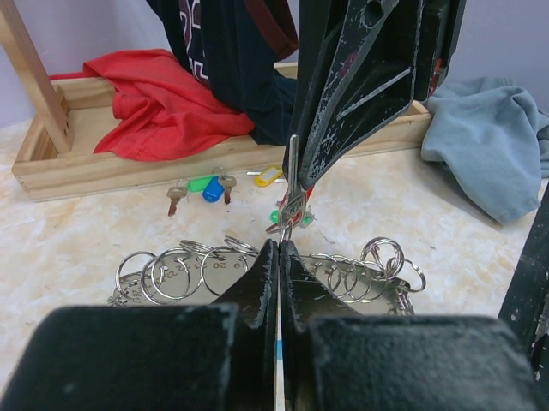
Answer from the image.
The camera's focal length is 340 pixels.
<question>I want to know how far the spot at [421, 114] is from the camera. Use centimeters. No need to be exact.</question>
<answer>50</answer>
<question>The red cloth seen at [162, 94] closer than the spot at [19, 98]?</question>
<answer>Yep</answer>
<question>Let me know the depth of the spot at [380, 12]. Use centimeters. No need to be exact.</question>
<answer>13</answer>
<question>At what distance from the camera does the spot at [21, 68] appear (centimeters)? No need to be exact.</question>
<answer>39</answer>
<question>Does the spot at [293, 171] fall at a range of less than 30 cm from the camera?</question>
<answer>Yep</answer>
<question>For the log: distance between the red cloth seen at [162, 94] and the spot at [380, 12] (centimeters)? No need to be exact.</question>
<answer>38</answer>
